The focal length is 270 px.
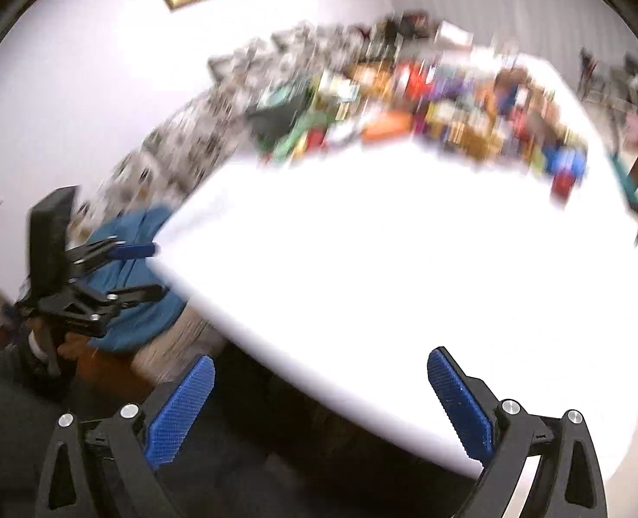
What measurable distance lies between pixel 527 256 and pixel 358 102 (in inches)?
16.27

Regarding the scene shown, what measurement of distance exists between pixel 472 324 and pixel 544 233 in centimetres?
15.2

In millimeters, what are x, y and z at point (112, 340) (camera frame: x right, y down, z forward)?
(-764, 281, 724)

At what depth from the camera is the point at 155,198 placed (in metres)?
1.256

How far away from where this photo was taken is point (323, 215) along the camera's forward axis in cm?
34.4

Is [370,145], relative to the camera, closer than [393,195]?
No

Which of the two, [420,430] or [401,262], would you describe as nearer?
[420,430]

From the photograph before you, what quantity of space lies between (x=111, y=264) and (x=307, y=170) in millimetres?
905

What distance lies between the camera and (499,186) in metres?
0.281

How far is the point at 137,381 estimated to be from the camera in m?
0.784

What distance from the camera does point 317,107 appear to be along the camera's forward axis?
0.477 m

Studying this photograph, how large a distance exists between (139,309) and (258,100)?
0.766m

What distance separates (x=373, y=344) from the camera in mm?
221

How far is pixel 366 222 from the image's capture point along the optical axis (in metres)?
0.313

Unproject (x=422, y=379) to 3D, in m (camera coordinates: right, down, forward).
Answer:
(0.084, 0.096, 0.188)

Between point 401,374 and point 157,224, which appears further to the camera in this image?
point 157,224

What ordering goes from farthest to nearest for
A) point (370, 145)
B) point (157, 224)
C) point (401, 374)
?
1. point (157, 224)
2. point (370, 145)
3. point (401, 374)

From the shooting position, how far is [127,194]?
1134 millimetres

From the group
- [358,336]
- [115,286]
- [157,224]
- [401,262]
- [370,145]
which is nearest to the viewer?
[358,336]

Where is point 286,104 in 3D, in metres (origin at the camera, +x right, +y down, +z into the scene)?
(-0.066, -0.315, 0.471)

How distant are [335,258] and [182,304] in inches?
29.87

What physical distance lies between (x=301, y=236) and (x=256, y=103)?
391mm

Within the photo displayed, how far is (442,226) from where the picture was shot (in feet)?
0.895
